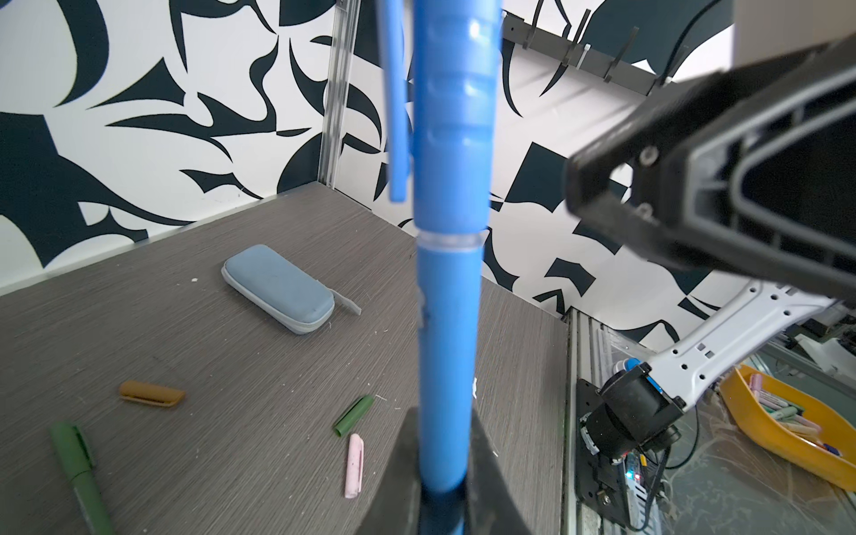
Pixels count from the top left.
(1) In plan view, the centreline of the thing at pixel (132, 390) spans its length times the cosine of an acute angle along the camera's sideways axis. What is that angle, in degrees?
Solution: 2 deg
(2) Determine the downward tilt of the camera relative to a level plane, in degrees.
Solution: 36 deg
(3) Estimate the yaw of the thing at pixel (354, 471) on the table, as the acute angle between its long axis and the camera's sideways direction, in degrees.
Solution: 78 deg
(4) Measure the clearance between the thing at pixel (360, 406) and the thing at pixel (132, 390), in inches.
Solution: 6.6 inches
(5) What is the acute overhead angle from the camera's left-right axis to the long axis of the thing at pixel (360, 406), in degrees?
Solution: 54 deg
